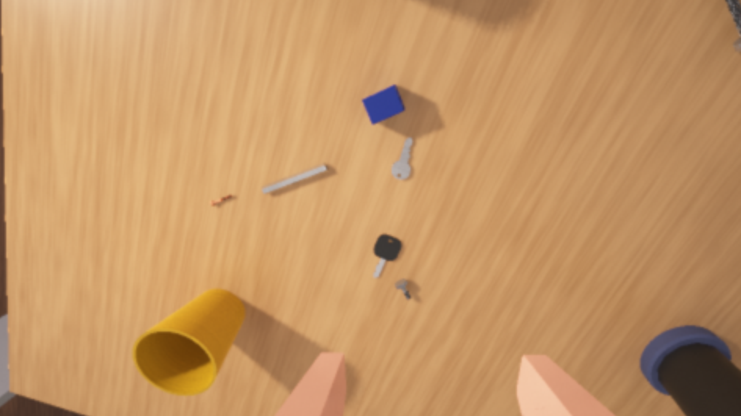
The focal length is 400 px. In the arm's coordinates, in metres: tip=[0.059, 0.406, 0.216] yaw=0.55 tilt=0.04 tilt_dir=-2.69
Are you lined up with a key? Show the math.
Key: at (403, 161)
Spot straight below the gripper: (423, 169)
Gap right in the image ≈ -0.020 m
Gap up in the image ≈ 0.008 m
Image right, in the arm's axes = (cos(yaw), sin(yaw)) = (cos(0.55), sin(0.55)) = (0.853, 0.523)
Image up, in the arm's axes = (-sin(yaw), cos(yaw)) = (-0.523, 0.853)
Move = gap right × image right + gap up × image up = -0.020 × (0.853, 0.523) + 0.008 × (-0.523, 0.853) = (-0.021, -0.004) m
Target = tip + move = (0.059, 0.406) + (-0.021, -0.004) = (0.038, 0.402) m
Distance to move = √((-0.021)² + (-0.004)²) = 0.021 m
Lined up (within 0.02 m)? 0.021 ≥ 0.02, so no
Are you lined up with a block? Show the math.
Block: at (384, 104)
Spot straight below the gripper: (423, 169)
Gap right in the image ≈ -0.036 m
Gap up in the image ≈ 0.062 m
Image right, in the arm's axes = (cos(yaw), sin(yaw)) = (cos(0.55), sin(0.55)) = (0.853, 0.523)
Image up, in the arm's axes = (-sin(yaw), cos(yaw)) = (-0.523, 0.853)
Move = gap right × image right + gap up × image up = -0.036 × (0.853, 0.523) + 0.062 × (-0.523, 0.853) = (-0.063, 0.034) m
Target = tip + move = (0.059, 0.406) + (-0.063, 0.034) = (-0.004, 0.440) m
Distance to move = √((-0.063)² + 0.034²) = 0.072 m
Lined up (within 0.02 m)? 0.072 ≥ 0.02, so no
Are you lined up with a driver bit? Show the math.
Driver bit: at (295, 179)
Spot straight below the gripper: (423, 169)
Gap right in the image ≈ -0.127 m
Gap up in the image ≈ -0.010 m
Image right, in the arm's axes = (cos(yaw), sin(yaw)) = (cos(0.55), sin(0.55)) = (0.853, 0.523)
Image up, in the arm's axes = (-sin(yaw), cos(yaw)) = (-0.523, 0.853)
Move = gap right × image right + gap up × image up = -0.127 × (0.853, 0.523) + (-0.010) × (-0.523, 0.853) = (-0.103, -0.075) m
Target = tip + move = (0.059, 0.406) + (-0.103, -0.075) = (-0.044, 0.331) m
Distance to move = √((-0.103)² + (-0.075)²) = 0.127 m
Lined up (within 0.02 m)? 0.127 ≥ 0.02, so no
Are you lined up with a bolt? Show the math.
Bolt: at (403, 288)
Spot straight below the gripper: (423, 169)
Gap right in the image ≈ -0.018 m
Gap up in the image ≈ -0.129 m
Image right, in the arm's axes = (cos(yaw), sin(yaw)) = (cos(0.55), sin(0.55)) = (0.853, 0.523)
Image up, in the arm's axes = (-sin(yaw), cos(yaw)) = (-0.523, 0.853)
Move = gap right × image right + gap up × image up = -0.018 × (0.853, 0.523) + (-0.129) × (-0.523, 0.853) = (0.052, -0.119) m
Target = tip + move = (0.059, 0.406) + (0.052, -0.119) = (0.111, 0.287) m
Distance to move = √(0.052² + (-0.119)²) = 0.130 m
Lined up (within 0.02 m)? 0.130 ≥ 0.02, so no
